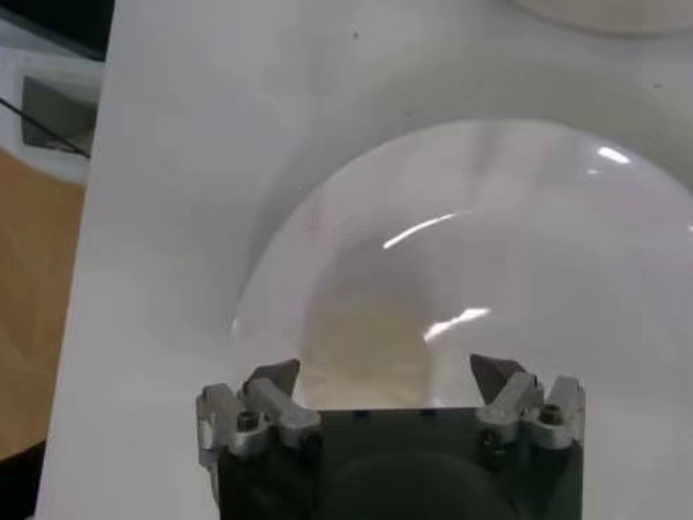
> When you look at this picture and think about how far things are from the camera, which would you say is nearer, pixel (260, 151) or pixel (68, 133)?
pixel (260, 151)
> Pixel (280, 67) and pixel (34, 411): how much farther off is the second one in metres?
approximately 0.813m
> Does pixel (230, 215) appear closer to the camera than pixel (26, 300) in this picture? (yes/no)
yes
> What is the Euclidean distance between pixel (230, 215) and pixel (26, 300) in metres?
approximately 1.057m
> Tell me the distance from the viewpoint to pixel (443, 281). In metres, please.
approximately 0.280m
> Taking depth into account, what's the distance between pixel (68, 133) and pixel (280, 67) in metres?
approximately 0.817m
> Length of the straight line joining pixel (443, 281) and pixel (34, 411) in metres?
approximately 1.197m
